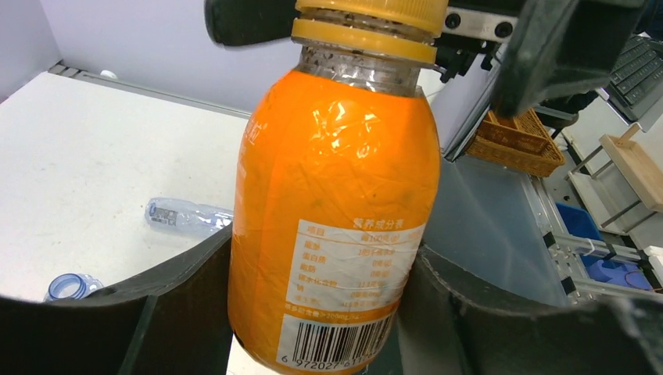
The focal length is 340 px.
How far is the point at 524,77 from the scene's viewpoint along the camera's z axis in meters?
0.061

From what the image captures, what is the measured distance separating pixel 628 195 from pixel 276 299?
8.975 ft

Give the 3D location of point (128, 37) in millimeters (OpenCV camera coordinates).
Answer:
(-474, -365, 789)

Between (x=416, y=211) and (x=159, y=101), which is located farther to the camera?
(x=159, y=101)

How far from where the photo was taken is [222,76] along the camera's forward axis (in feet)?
2.775

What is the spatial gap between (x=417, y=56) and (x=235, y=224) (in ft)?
0.226

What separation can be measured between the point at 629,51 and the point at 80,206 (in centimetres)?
103.0

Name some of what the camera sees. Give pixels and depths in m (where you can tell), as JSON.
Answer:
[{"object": "clear bottle", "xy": [184, 215]}, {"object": "orange bottle", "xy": [332, 187], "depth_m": 0.081}]

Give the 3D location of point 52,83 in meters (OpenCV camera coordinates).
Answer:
(-0.638, -0.250, 0.770)

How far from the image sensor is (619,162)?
2018 mm

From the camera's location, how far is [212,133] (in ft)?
2.572

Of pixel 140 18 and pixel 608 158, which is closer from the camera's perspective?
pixel 140 18

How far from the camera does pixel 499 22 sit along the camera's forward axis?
0.438 ft

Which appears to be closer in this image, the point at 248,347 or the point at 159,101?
the point at 248,347

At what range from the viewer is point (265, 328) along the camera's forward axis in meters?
0.101

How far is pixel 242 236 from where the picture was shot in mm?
99

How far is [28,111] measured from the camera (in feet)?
2.295
